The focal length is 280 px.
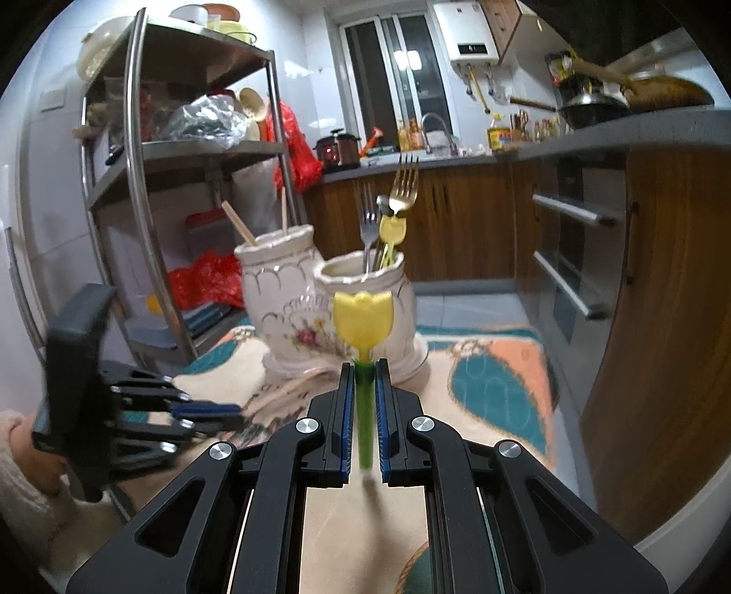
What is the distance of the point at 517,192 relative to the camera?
117.0cm

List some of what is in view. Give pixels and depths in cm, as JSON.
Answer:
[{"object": "yellow tulip-topped utensil", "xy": [363, 315], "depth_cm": 11.8}, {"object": "holder", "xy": [293, 293], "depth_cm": 24.4}, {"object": "steel shelf rack", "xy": [137, 183], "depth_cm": 35.2}]

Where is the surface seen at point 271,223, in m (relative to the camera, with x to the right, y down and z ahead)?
(-0.464, -0.385, 1.289)

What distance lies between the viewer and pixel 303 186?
4.471ft

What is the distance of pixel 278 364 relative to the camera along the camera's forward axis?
0.952 ft

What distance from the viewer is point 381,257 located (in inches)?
10.38

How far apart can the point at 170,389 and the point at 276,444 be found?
0.595 feet

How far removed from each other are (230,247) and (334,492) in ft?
2.925

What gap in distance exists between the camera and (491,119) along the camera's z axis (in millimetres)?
1508

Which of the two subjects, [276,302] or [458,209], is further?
[458,209]

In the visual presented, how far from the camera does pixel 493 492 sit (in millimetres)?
60

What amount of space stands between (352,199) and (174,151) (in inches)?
46.80

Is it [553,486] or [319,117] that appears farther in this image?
[319,117]

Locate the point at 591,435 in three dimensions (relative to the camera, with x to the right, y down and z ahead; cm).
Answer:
(52.7, 31.3, 44.3)

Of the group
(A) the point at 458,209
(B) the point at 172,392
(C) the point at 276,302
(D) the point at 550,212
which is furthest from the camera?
(A) the point at 458,209

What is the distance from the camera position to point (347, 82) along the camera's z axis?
1.749 m

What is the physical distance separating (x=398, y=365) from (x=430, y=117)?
2.100m

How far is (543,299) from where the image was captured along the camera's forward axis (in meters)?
0.938
